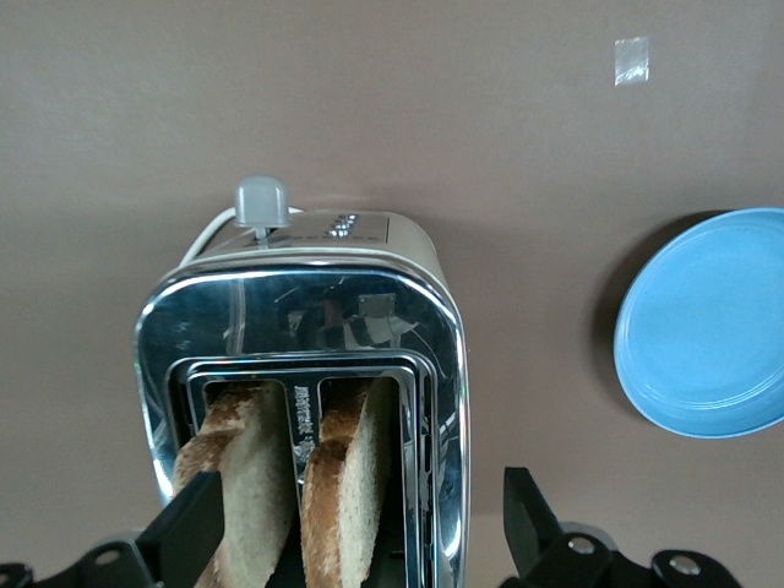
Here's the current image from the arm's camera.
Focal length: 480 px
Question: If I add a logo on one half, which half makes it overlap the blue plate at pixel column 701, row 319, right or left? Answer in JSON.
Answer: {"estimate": "right"}

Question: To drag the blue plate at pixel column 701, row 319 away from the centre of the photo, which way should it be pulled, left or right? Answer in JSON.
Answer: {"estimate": "right"}

